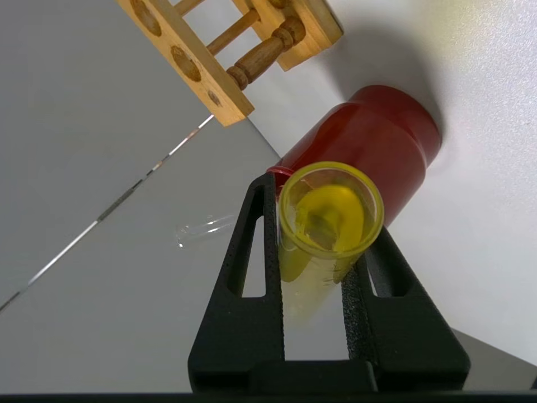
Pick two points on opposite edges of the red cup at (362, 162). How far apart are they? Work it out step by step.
Physical size ≈ 7.4 cm
Edges: (322, 119), (403, 206)
Size in pixels = √((403 - 322)² + (206 - 119)²) = 119 px
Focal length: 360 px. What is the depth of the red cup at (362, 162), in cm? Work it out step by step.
Distance = focal length · physical size / size in pixels = 360 · 7.4 / 119 = 22.4 cm
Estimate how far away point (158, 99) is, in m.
0.390
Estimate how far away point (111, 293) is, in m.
0.390
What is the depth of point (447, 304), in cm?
43.2
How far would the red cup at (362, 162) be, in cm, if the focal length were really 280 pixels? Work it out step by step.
Distance = focal length · physical size / size in pixels = 280 · 7.4 / 119 = 17.4 cm
